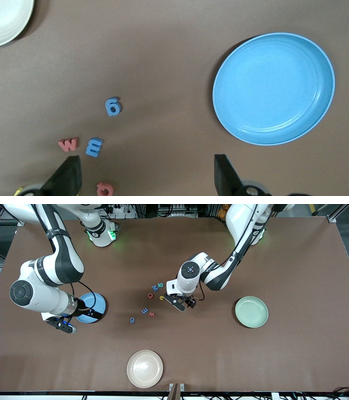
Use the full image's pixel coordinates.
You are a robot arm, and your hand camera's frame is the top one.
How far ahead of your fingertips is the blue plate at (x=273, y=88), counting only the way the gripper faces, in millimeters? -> 228 millimeters
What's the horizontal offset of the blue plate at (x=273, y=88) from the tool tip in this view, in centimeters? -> right 20.5 centimeters
